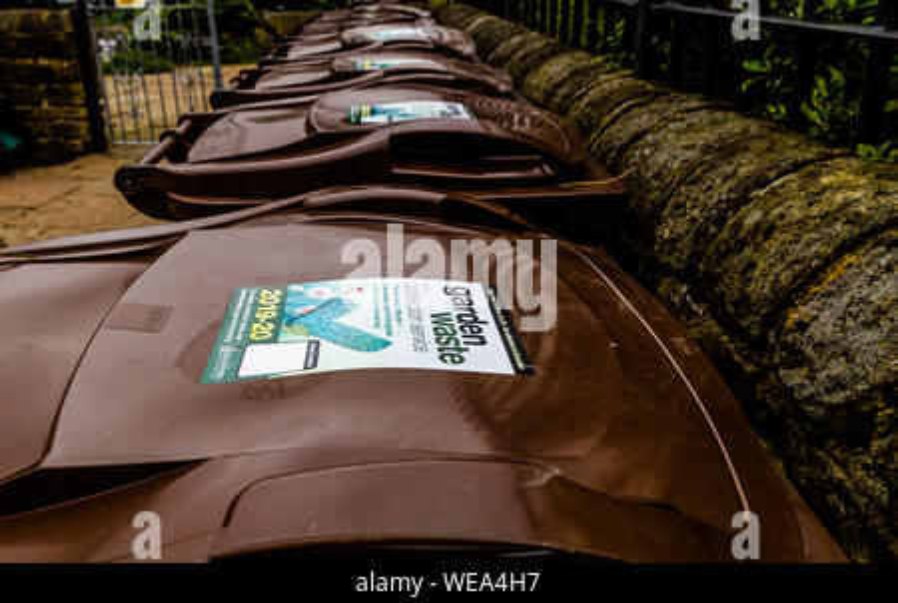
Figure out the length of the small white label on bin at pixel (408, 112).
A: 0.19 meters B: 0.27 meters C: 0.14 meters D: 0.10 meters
A
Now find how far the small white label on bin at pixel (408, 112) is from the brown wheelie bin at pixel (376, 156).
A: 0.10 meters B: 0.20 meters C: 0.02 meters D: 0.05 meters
B
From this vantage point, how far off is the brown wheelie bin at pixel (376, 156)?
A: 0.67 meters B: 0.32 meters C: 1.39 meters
C
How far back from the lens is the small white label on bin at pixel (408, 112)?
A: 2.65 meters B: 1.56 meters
B
